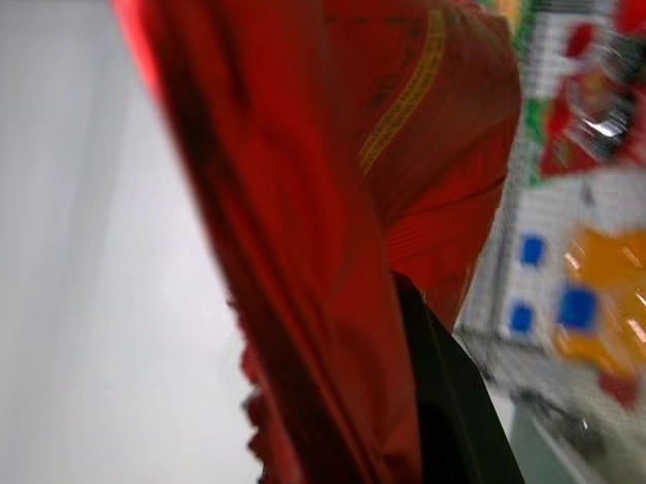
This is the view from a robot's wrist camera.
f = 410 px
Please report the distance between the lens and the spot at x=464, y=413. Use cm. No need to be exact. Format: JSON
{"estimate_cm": 6}
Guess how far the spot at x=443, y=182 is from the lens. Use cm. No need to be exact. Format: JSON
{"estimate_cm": 11}
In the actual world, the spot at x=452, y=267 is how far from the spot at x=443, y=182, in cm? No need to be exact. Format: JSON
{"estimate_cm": 3}
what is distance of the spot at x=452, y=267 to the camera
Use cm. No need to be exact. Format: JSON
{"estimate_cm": 12}
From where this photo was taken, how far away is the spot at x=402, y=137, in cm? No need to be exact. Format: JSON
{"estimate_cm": 8}
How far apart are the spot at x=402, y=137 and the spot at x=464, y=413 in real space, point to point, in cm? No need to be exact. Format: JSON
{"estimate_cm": 5}
